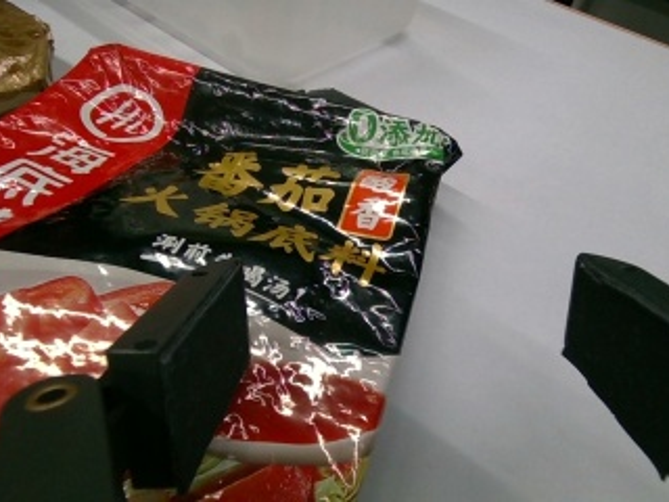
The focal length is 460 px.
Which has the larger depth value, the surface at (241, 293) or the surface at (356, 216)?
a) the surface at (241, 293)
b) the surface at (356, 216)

b)

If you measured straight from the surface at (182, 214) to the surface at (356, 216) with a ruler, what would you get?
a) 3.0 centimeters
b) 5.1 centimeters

b)

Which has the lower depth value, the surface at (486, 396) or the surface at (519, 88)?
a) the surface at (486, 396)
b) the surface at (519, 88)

a)

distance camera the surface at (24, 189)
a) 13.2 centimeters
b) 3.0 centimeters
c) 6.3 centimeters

a)

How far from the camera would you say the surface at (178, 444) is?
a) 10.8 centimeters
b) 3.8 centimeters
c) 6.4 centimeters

c)

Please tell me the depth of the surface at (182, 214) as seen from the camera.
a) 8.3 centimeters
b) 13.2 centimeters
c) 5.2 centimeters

b)

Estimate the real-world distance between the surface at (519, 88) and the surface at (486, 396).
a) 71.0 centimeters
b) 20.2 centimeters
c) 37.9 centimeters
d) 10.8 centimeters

b)

